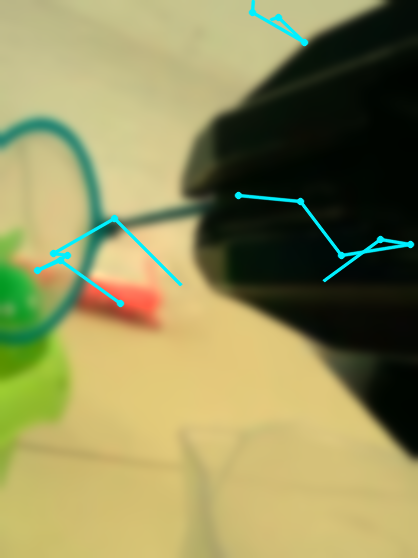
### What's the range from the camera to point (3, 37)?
0.625 m.

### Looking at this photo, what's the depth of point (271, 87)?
0.066 m.

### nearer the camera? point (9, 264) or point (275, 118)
Point (275, 118).

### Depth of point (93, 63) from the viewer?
0.654 m.

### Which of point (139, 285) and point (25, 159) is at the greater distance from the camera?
Point (139, 285).

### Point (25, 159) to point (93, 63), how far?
0.505 m.

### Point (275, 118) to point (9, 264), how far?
0.140 m.

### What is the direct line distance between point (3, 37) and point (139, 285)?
0.362 m.

